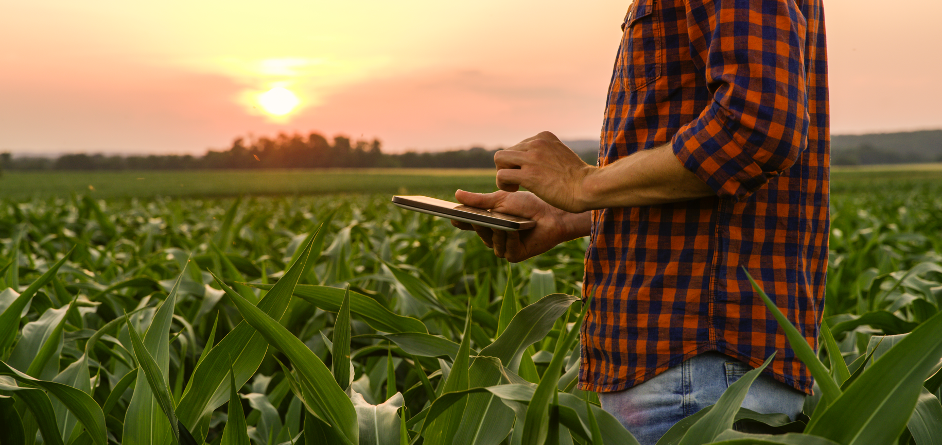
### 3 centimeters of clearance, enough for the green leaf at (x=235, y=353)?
no

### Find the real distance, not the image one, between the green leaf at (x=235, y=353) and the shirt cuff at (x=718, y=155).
~64.4 centimeters

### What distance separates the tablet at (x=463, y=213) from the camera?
~111.9 centimeters

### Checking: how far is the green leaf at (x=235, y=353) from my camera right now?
~97.8 centimeters

